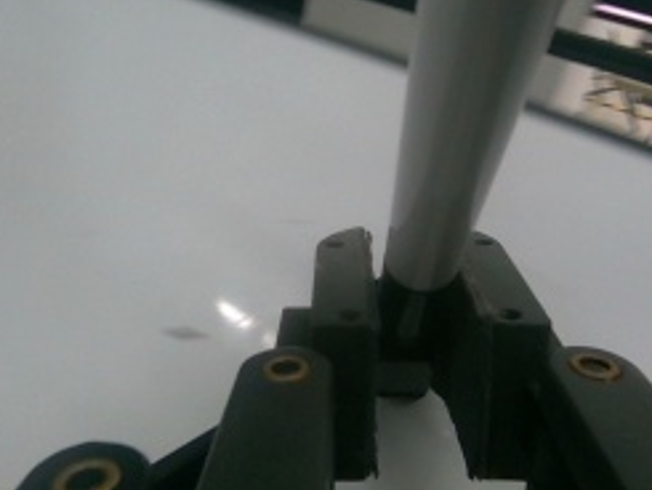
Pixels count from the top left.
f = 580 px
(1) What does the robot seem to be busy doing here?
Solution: Gripping a pale cylindrical object
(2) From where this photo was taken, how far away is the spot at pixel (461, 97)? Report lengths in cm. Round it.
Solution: 6
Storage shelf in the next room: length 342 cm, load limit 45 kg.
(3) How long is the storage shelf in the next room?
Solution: The storage shelf in the next room is 342 cm long.
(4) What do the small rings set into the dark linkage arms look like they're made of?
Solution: Brass or similar metal
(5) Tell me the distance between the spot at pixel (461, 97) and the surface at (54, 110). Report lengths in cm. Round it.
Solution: 15
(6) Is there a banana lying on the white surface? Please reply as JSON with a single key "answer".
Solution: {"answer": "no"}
